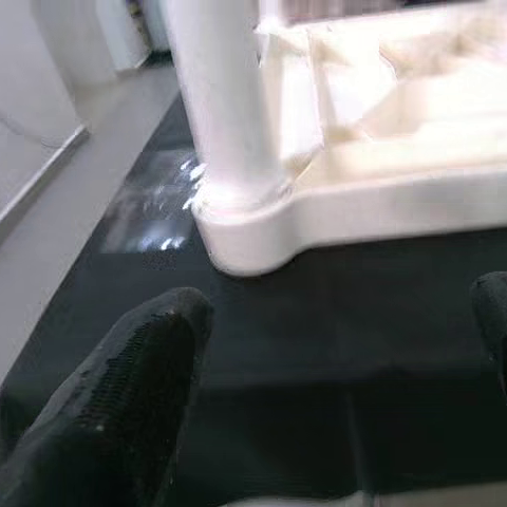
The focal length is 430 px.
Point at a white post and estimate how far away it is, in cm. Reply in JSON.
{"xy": [211, 36], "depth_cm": 16.8}
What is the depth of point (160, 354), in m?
0.072
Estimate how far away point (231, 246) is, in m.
0.213
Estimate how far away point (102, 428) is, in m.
0.058
